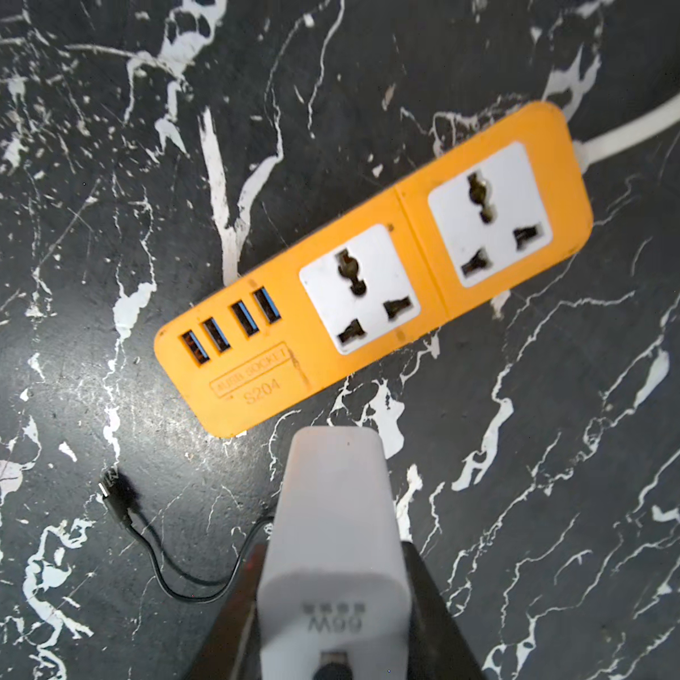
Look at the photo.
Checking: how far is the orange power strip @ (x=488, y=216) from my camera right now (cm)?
13.3 centimetres
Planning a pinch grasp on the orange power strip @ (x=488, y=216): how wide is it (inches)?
1.9 inches
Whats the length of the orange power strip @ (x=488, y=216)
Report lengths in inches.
6.3 inches
